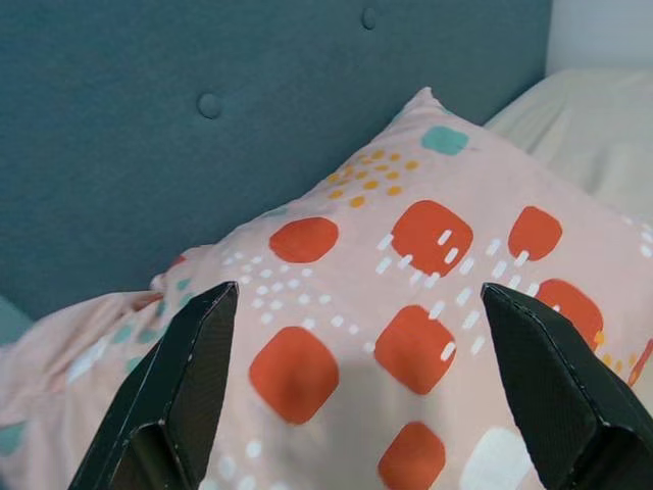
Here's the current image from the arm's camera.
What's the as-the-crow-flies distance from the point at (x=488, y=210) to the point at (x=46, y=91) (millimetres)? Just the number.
362

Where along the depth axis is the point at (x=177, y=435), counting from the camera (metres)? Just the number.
0.071

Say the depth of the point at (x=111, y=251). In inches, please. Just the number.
14.8

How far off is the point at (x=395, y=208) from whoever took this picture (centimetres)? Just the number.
36.8

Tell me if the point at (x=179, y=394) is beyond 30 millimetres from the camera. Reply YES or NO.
YES

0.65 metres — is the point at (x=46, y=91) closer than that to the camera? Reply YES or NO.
YES

